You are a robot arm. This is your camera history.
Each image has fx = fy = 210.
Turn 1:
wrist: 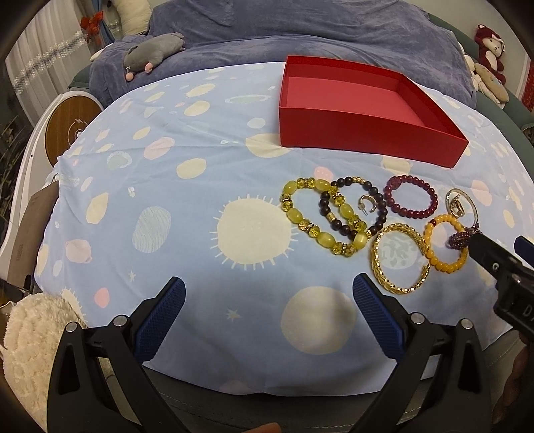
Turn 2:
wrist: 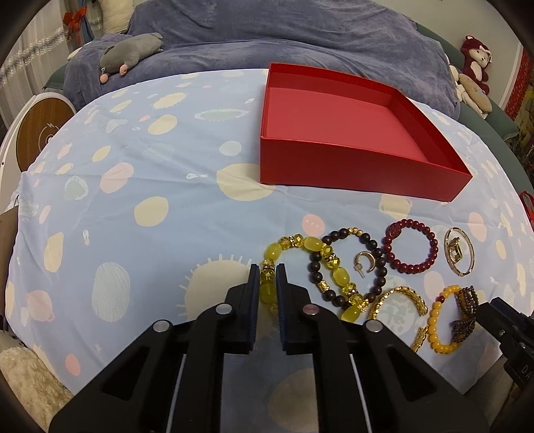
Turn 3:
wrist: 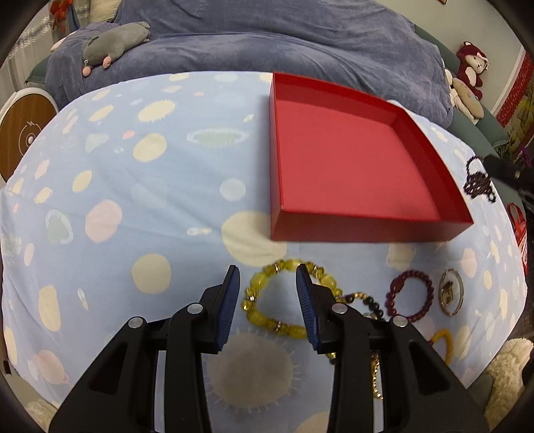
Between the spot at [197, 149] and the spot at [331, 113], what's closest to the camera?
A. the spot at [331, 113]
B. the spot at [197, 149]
B
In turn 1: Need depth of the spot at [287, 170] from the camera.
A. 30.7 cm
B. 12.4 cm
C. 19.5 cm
C
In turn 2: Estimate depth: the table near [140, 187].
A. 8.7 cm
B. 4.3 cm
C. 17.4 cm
C
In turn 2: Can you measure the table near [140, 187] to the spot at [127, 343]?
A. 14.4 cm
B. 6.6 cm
A
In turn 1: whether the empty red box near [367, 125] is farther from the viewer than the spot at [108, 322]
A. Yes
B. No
A
